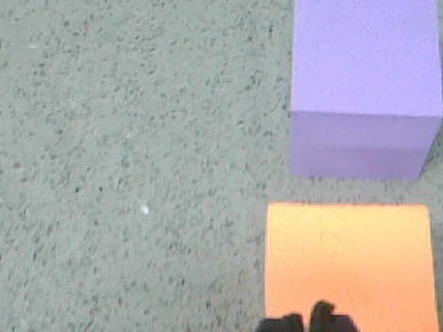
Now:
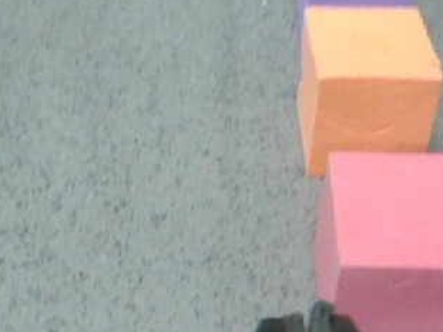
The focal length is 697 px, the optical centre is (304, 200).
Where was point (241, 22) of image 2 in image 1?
[219, 92]
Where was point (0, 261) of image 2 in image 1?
out of view
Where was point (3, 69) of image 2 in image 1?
out of view
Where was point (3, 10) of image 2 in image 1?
out of view
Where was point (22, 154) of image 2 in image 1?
out of view
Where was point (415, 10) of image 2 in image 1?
[426, 209]
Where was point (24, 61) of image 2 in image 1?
out of view
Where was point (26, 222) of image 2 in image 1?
out of view
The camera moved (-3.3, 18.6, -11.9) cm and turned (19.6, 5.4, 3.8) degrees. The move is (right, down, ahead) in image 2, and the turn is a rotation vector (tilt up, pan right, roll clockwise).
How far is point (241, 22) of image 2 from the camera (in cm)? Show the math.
Same point in image 1: (219, 92)
Lens distortion: small
Corrected for the turn = (219, 92) rotated by (-19.6, -5.4, -3.8) degrees = (151, 341)
Parallax in y = 341 - 22 = 319 px
Pixels from centre = 341 - 200 = 141 px
Depth = (focal length · move down - pixels from centre · move ahead) / parallax = (697 · 18.6 - 141 · (-11.9)) / 319 = (12964.2 - (-1677.9)) / 319 = 14642.1 / 319 = 45.9 cm
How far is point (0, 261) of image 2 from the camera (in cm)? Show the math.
Same point in image 1: out of view, so can't triangulate
Estimated depth ≈ 31.1 cm
